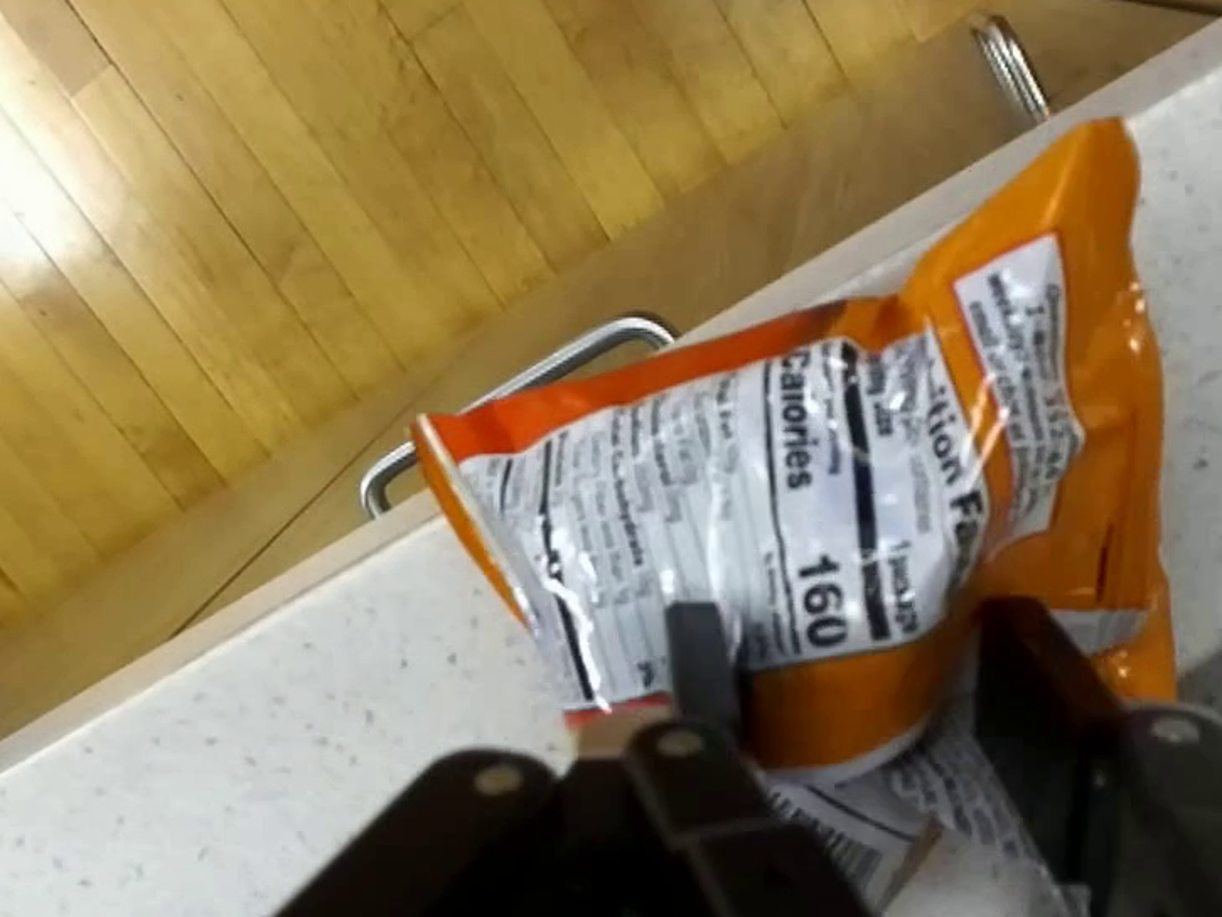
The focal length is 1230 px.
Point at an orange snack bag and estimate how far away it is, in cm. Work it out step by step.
Position in the image: (868, 462)
Opposite edges: (551, 664), (1160, 396)
Size in pixels = sqrt((1160 - 551)**2 + (664 - 396)**2) = 665 px
Physical size ~ 8.6 cm
Distance = focal length * physical size / size in pixels = 1230 * 8.6 / 665 = 15.9 cm
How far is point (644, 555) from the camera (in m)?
0.160
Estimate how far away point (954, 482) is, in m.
0.149
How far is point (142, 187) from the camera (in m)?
1.114
